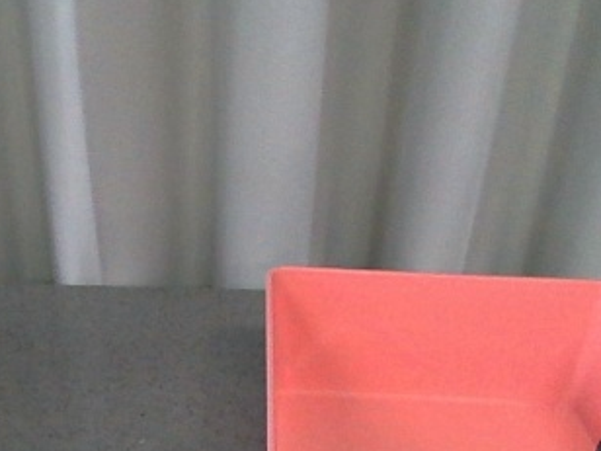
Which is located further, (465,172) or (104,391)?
(465,172)

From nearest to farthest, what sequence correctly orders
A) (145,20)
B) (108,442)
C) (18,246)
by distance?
1. (108,442)
2. (145,20)
3. (18,246)

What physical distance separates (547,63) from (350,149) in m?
0.170

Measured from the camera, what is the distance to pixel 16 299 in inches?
26.62

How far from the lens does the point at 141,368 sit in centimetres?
59.8

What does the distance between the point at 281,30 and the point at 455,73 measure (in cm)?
14.3

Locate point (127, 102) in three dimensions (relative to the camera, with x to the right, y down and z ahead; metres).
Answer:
(-0.142, -0.101, 0.636)

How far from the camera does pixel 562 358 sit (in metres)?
0.579

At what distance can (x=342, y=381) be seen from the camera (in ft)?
1.907

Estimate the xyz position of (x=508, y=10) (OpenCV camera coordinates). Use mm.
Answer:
(154, -160, 620)

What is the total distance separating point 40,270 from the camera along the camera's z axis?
2.399ft

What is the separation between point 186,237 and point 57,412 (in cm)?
22.9

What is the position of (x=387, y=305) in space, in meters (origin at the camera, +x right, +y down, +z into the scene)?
(0.059, 0.056, 0.552)

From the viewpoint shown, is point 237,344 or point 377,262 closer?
point 237,344

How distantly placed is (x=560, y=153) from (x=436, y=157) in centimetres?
11.5

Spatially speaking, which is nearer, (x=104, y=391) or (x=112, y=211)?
(x=104, y=391)

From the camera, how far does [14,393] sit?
55.4 cm

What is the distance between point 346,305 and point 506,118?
0.231 m

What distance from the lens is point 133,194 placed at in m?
0.677

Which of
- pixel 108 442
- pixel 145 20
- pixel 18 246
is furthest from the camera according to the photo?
pixel 18 246

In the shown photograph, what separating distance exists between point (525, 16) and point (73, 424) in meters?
0.460

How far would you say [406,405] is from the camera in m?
0.583

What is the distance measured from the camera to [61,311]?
2.183 feet
